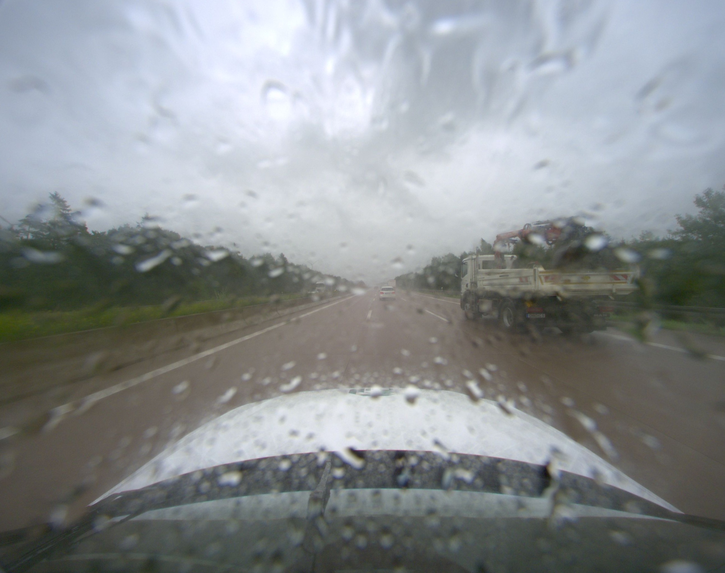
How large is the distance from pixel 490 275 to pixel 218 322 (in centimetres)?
945

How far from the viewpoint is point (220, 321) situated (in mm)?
9296

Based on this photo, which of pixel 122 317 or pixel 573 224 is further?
pixel 573 224

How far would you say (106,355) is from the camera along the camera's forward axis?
5.22 metres

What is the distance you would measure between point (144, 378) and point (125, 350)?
1.50 metres

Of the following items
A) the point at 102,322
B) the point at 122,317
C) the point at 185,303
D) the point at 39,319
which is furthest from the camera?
the point at 185,303

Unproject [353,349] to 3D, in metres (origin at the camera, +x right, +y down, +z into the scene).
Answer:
(-0.35, 1.52, 6.48)

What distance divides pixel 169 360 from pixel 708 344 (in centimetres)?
1107

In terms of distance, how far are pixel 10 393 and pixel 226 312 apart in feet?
19.5

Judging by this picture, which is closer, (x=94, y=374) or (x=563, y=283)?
(x=94, y=374)

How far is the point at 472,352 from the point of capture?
19.8 ft

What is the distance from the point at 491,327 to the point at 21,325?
1146 cm

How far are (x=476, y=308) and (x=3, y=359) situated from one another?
439 inches

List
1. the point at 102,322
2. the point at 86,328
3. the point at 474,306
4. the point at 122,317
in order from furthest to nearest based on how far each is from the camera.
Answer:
the point at 474,306 > the point at 122,317 > the point at 102,322 > the point at 86,328

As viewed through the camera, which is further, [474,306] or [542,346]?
[474,306]

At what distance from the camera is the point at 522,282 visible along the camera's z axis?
7567 millimetres

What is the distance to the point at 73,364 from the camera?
4.63 metres

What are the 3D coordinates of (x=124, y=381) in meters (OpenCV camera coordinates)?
(-4.09, 1.61, 4.56)

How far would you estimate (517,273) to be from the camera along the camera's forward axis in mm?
7874

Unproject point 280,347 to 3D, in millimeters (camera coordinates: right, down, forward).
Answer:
(-2255, 1595, 7065)

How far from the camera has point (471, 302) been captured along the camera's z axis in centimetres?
1191

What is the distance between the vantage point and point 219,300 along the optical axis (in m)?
9.71

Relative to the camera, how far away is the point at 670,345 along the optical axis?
20.9 ft
